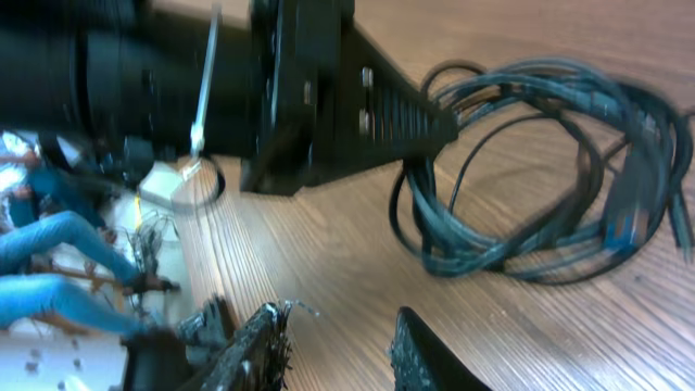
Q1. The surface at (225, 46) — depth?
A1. In this image, the depth of the surface at (225, 46) is roughly 12.0 cm.

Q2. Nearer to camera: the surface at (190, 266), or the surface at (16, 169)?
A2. Of the surface at (190, 266) and the surface at (16, 169), the lower depth value goes to the surface at (190, 266).

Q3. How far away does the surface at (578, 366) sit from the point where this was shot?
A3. Along the camera's viewing axis, the surface at (578, 366) is 28.0 cm out.

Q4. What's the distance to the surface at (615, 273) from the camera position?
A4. The depth of the surface at (615, 273) is 29.7 cm.

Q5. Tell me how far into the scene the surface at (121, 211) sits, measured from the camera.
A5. The distance from the camera to the surface at (121, 211) is 302.4 cm.

